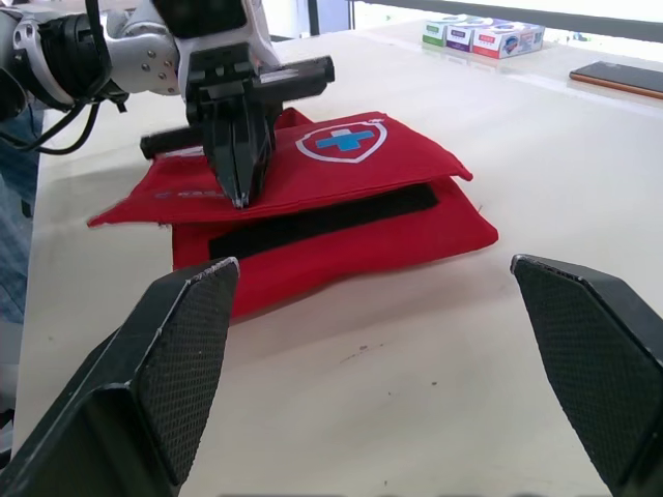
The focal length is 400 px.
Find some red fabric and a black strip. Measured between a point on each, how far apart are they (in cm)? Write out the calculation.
Red fabric: pixel (178, 194), depth ≈ 21.4 cm
Black strip: pixel (288, 233), depth ≈ 22.9 cm
Difference in the image plane ≈ 6.1 cm
Depth difference = 22.9 - 21.4 = 1.5 cm
Total distance = √(difference in the image plane² + depth difference²) = √(6.1² + 1.5²) = 6.3 cm
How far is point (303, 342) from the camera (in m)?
0.203
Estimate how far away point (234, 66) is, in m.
0.223
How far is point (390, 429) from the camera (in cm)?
16.1
